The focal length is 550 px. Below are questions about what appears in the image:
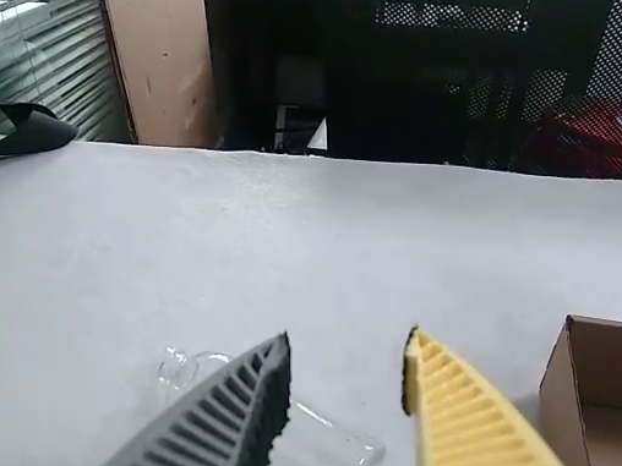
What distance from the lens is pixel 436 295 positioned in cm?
33.3

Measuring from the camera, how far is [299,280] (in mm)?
343

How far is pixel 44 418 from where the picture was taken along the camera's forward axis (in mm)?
262

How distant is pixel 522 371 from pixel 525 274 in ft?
0.277

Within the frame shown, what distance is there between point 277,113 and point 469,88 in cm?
123.3

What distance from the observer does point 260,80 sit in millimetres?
1644

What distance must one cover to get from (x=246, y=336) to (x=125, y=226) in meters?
0.141

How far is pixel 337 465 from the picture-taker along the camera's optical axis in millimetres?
241

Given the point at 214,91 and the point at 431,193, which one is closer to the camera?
the point at 431,193

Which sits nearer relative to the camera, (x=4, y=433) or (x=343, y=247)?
(x=4, y=433)

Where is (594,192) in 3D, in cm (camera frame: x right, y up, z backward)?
(22.8, 3.2, -43.6)

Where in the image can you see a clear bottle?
(326, 453)

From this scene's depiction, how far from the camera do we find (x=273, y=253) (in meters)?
0.366

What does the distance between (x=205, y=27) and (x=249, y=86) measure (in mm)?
342

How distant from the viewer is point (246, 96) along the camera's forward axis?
1.549 metres

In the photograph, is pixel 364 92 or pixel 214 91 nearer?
pixel 364 92

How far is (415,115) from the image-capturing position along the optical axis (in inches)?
22.91

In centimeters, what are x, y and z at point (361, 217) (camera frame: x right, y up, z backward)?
(3.7, 1.2, -40.2)
